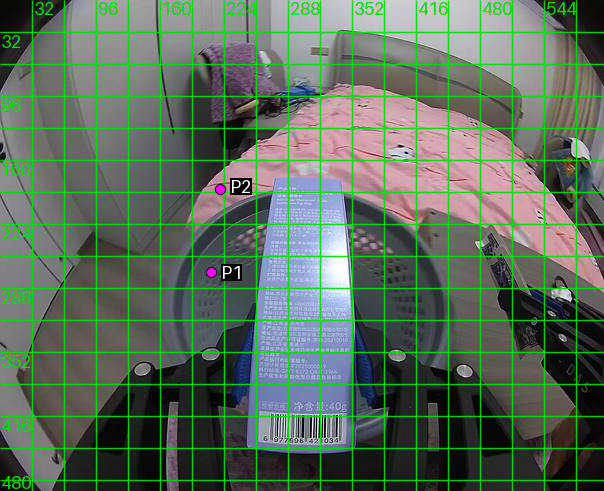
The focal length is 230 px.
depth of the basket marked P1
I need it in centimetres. 24.6 cm.
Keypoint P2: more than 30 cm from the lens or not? Yes.
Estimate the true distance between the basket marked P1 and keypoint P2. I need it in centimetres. 33.8 cm.
